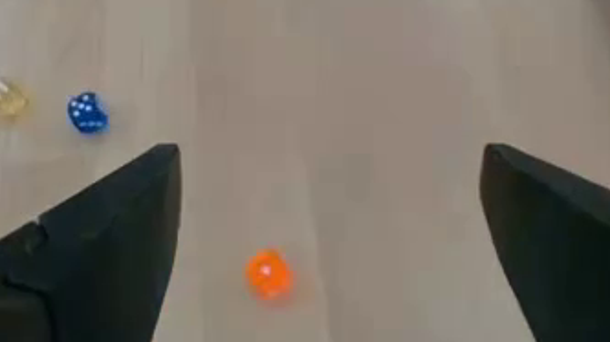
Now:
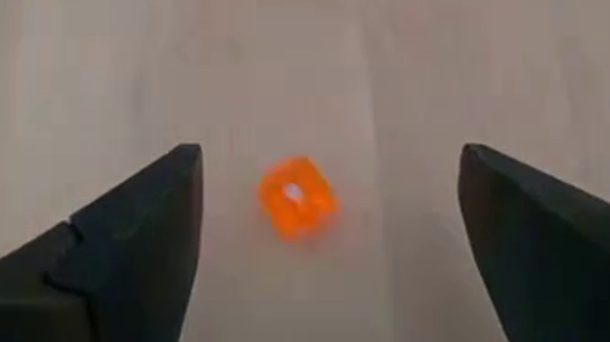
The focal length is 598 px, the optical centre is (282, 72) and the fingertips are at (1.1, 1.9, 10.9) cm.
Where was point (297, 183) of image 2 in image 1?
[268, 265]
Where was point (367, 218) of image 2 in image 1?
[315, 292]
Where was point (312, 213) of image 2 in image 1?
[277, 285]
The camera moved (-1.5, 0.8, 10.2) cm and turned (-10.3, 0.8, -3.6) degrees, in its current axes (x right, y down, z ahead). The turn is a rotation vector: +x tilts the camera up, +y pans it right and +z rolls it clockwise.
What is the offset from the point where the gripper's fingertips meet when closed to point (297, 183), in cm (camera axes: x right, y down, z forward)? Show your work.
Same point in image 1: (268, 265)
Lens distortion: small
Without the rotation = (268, 265) rotated by (10.3, -0.8, 3.6) degrees = (252, 150)
Shift in x = 252 − 297 = -45 px
Pixels from centre = 252 − 282 = -30 px
Depth = (focal length × move right − pixels from centre × move ahead) ÷ shift = (598 × (-1.5) − (-30) × 10.2) ÷ (-45) = (-897 − (-306)) ÷ (-45) = -591 ÷ (-45) = 13.1 cm
Right of the camera = (x − centre x) × depth ÷ focal length = (297 − 282) × 13.1 ÷ 598 = 0.3 cm
Down from the camera = (y − centre y) × depth ÷ focal length = (183 − 72) × 13.1 ÷ 598 = 2.4 cm
From the fingertips = (right, down, depth) − fingertips = (0.3, 2.4, 13.1) − (1.1, 1.9, 10.9) = (-0.8, 0.5, 2.2) cm
Between the fingers? no
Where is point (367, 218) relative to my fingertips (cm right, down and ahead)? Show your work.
Same point in image 1: (315, 292)
Lens distortion: small
Without the rotation = (315, 292) rotated by (10.3, -0.8, 3.6) degrees = (295, 178)
Shift in x = 295 − 367 = -72 px
Pixels from centre = 295 − 282 = 13 px
Depth = (focal length × move right − pixels from centre × move ahead) ÷ shift = (598 × (-1.5) − 13 × 10.2) ÷ (-72) = (-897 − 132.6) ÷ (-72) = -1029.6 ÷ (-72) = 14.3 cm
Right of the camera = (x − centre x) × depth ÷ focal length = (367 − 282) × 14.3 ÷ 598 = 2.0 cm
Down from the camera = (y − centre y) × depth ÷ focal length = (218 − 72) × 14.3 ÷ 598 = 3.5 cm
From the fingertips = (right, down, depth) − fingertips = (2.0, 3.5, 14.3) − (1.1, 1.9, 10.9) = (0.9, 1.6, 3.4) cm
Between the fingers? no
